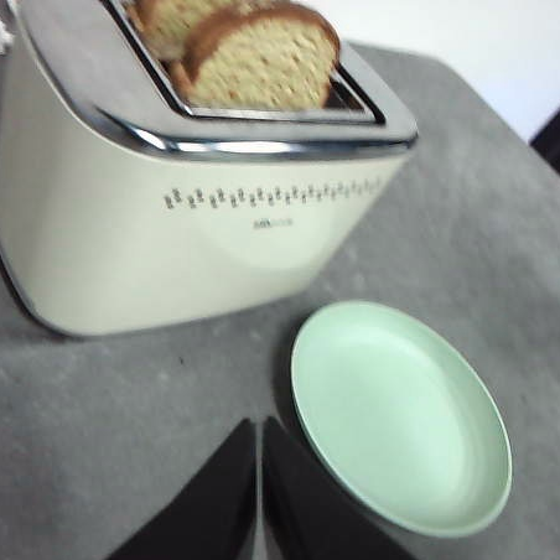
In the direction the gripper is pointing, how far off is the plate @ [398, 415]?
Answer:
It's 30.0 centimetres.
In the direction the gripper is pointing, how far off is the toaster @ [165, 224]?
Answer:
It's 19.5 centimetres.
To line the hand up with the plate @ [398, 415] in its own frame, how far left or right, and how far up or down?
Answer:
It's 11.4 centimetres right and 18.5 centimetres down.
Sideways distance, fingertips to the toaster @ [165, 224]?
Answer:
5.2 centimetres left, approximately.
